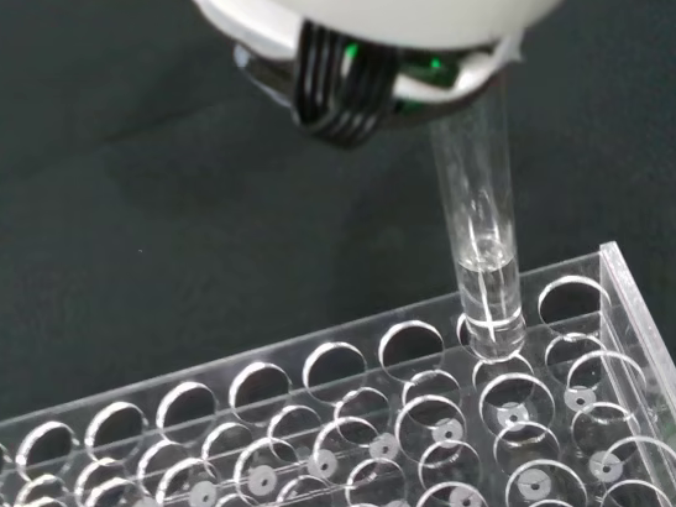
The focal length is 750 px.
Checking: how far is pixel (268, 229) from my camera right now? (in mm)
Approx. 358 mm

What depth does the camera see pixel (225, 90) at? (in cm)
Approx. 42.3 cm

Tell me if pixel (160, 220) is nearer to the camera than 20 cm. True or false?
False

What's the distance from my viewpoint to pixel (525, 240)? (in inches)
Approx. 12.5 in

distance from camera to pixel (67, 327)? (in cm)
Approx. 35.8 cm

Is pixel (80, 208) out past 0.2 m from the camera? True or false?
True

